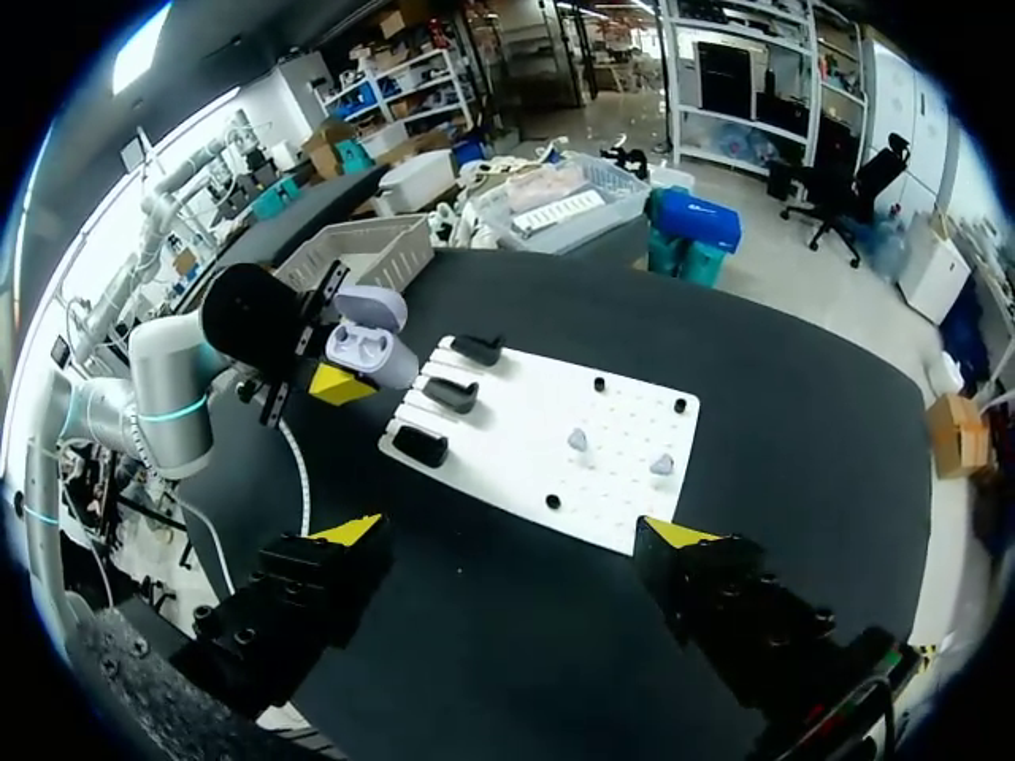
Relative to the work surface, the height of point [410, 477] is 0cm.
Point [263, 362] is 18cm above the work surface.
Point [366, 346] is 19cm above the work surface.
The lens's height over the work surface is 29cm.
